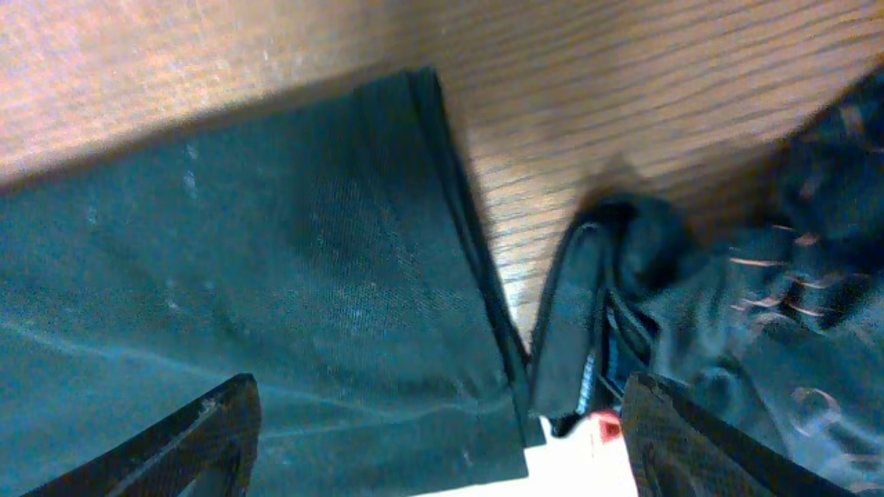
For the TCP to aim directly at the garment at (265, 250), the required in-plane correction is 6.1cm to the left and 0.4cm up.
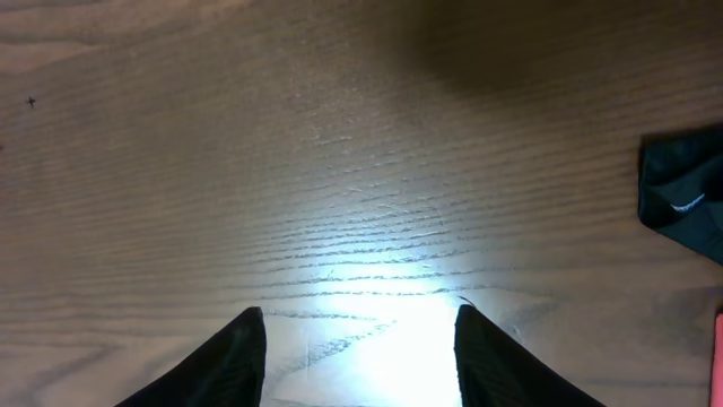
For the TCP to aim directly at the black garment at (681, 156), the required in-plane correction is 14.2cm to the right and 2.3cm up.
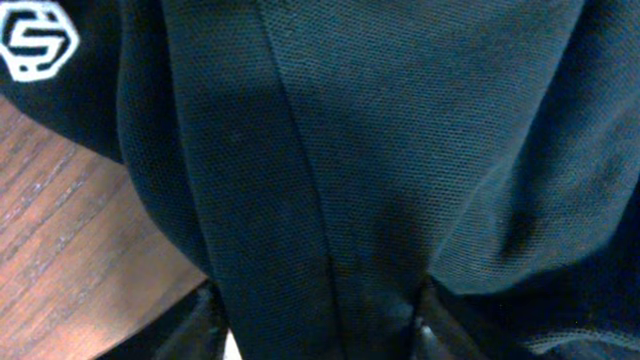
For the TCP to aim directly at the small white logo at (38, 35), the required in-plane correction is 6.5cm to the left and 7.0cm up.
